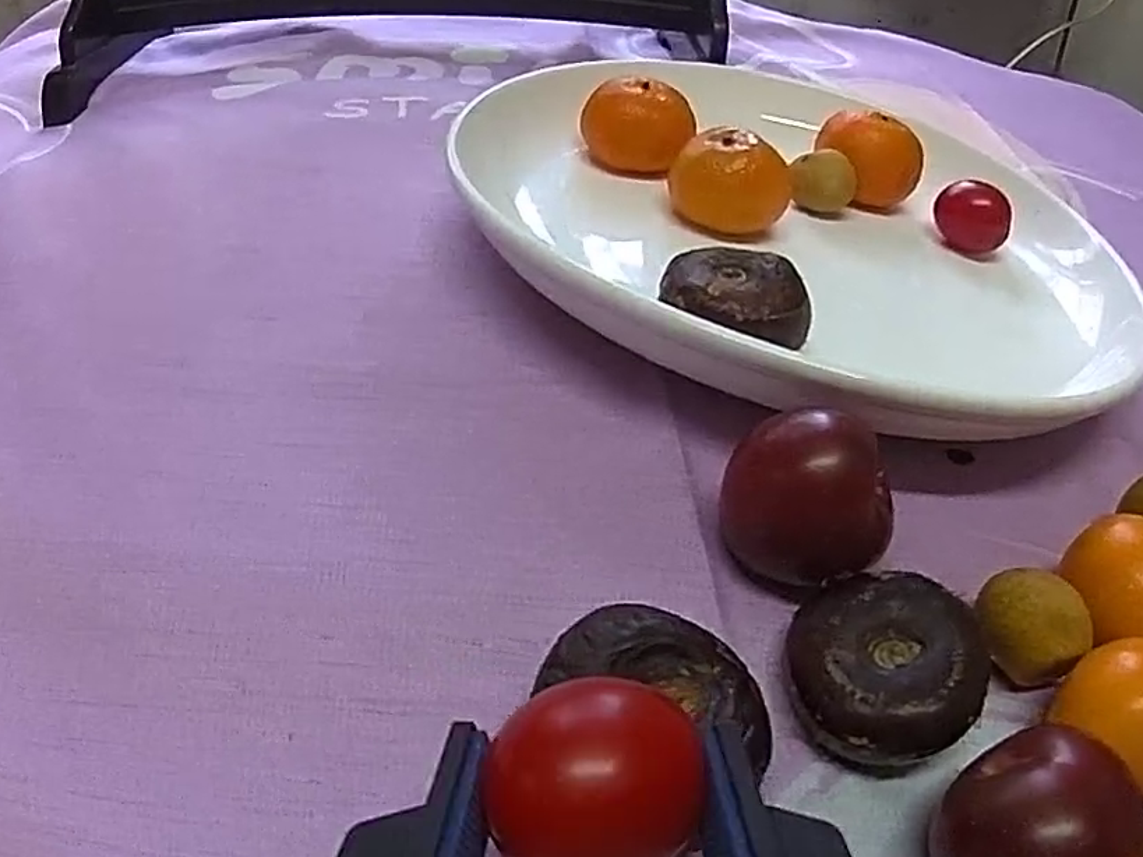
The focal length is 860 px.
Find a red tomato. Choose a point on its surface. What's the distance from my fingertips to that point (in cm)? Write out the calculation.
Where the fingertips would meet: pixel (588, 762), depth ≈ 13.1 cm
Red tomato: pixel (598, 769), depth ≈ 10.4 cm
Forward = object depth - fingertip depth = 10.4 - 13.1 = -2.7 cm
Right of the fingertips ≈ 0.1 cm
Down from the fingertips ≈ -0.6 cm
Total distance = √(forward² + right² + down²) = √((-2.7)² + 0.1² + (-0.6)²) = 2.8 cm
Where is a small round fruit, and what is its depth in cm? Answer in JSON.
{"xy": [1132, 694], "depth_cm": 14.6}
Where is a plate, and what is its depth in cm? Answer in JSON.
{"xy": [1023, 341], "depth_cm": 27.1}
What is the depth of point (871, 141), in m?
0.30
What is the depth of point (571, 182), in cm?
29.7
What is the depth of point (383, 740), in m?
0.15
